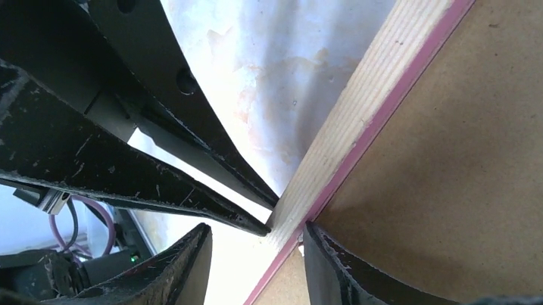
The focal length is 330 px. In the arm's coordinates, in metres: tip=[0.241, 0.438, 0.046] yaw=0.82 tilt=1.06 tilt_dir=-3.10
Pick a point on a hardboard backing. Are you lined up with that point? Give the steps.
Hardboard backing: pixel (456, 208)
Going straight down, the gripper lands at: (257, 228)
Error right in the picture ≈ 0.074 m
Error up in the picture ≈ 0.022 m
Picture right, in the arm's axes = (cos(yaw), sin(yaw)) = (cos(0.82), sin(0.82)) = (0.682, 0.731)
Picture up, in the arm's axes = (-sin(yaw), cos(yaw)) = (-0.731, 0.682)
Move = error right * picture right + error up * picture up = 0.074 * (0.682, 0.731) + 0.022 * (-0.731, 0.682) = (0.034, 0.069) m
Goal = tip + move = (0.241, 0.438) + (0.034, 0.069) = (0.275, 0.507) m
Distance to move = sqrt(0.034^2 + 0.069^2) = 0.077 m
Lined up (within 0.02 m)? 0.077 >= 0.02, so no
